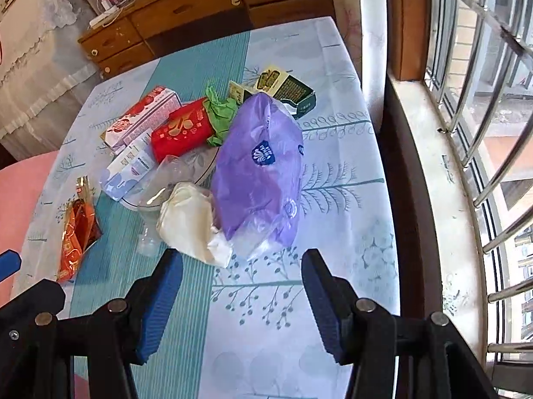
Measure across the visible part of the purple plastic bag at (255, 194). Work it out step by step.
Physical size ≈ 15.1 cm
Endpoints: (252, 256), (260, 92)
Size in pixels = √((260 − 252)² + (256 − 92)²) = 164 px
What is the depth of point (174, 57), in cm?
56.5
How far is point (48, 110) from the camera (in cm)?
135.0
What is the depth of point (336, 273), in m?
0.23
